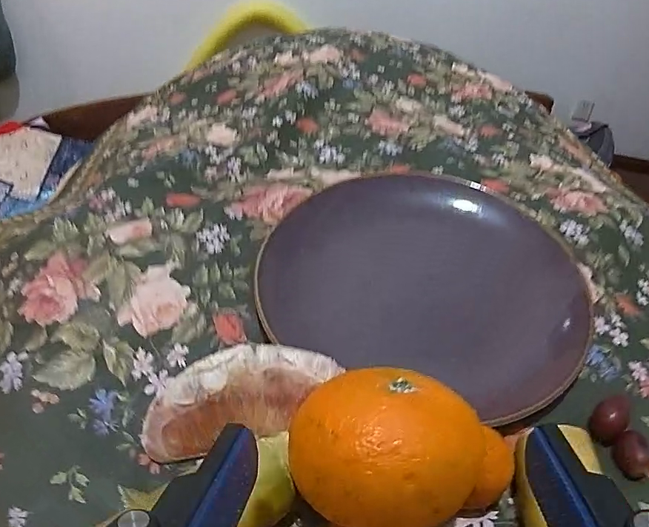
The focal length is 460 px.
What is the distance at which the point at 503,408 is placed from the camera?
0.615ft

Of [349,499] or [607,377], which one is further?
[607,377]

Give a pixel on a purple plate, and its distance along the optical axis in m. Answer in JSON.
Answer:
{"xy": [421, 288], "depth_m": 0.261}

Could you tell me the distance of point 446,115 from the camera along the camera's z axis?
0.521 m

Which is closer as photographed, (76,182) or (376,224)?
(376,224)

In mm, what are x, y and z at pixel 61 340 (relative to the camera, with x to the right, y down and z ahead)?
(-143, 37, 214)

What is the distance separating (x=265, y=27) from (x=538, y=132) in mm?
1061

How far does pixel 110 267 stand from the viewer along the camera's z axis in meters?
0.253

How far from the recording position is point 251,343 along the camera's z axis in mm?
229

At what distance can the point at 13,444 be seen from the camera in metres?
0.166

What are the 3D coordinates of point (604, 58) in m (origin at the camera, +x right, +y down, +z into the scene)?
(1.037, -0.839, 1.393)

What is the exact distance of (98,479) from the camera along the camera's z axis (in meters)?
0.164

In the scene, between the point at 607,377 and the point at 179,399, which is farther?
the point at 607,377

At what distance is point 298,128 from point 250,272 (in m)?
0.242

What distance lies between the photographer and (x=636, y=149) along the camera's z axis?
66.00 inches

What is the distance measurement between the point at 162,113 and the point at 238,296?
42.3 centimetres

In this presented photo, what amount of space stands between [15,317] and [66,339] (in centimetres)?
4.6

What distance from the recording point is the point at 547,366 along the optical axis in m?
0.211
